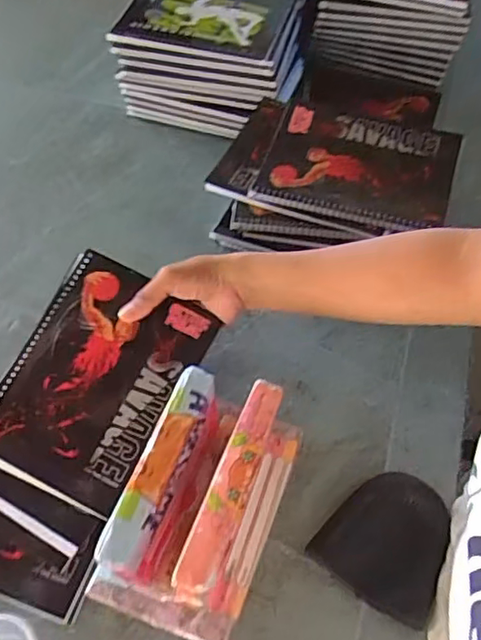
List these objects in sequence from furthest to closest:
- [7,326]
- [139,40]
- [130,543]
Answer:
[139,40], [7,326], [130,543]

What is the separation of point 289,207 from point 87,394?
0.27m

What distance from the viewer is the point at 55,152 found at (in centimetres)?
75.2

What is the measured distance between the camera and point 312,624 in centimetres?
45.6

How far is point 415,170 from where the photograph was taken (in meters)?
0.62

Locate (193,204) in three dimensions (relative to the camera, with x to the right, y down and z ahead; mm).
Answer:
(-56, -138, 695)

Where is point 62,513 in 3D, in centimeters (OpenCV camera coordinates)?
(-14.5, 15.8, 47.5)

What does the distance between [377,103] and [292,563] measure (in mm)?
626

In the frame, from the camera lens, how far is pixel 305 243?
0.59 metres

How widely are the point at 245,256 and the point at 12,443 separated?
0.25 metres

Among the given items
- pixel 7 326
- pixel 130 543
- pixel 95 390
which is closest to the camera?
pixel 130 543

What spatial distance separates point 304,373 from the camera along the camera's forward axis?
584 millimetres

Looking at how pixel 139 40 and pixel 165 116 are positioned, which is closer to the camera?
pixel 139 40

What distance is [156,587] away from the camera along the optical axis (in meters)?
0.44

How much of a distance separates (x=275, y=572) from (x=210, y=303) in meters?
0.23

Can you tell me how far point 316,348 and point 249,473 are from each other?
0.23 metres

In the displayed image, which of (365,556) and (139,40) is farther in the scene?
(139,40)

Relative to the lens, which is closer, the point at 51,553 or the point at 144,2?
the point at 51,553

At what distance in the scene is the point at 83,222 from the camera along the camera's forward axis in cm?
68.5

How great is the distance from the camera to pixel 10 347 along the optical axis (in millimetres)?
591

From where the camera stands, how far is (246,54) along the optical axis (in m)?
0.69

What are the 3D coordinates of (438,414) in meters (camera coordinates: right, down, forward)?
(0.193, 0.092, 0.561)

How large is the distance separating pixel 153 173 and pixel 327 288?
1.149 feet
